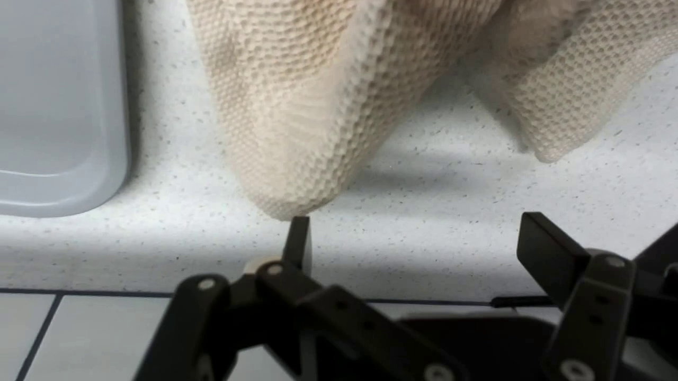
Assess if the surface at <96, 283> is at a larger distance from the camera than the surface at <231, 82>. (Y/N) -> Y
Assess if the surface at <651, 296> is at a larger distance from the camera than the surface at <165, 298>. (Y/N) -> N
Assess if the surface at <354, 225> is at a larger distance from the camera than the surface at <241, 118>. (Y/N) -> Y
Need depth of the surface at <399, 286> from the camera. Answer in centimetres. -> 33.7
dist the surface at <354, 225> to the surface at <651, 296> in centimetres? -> 18.6
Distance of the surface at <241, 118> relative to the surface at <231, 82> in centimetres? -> 1.7
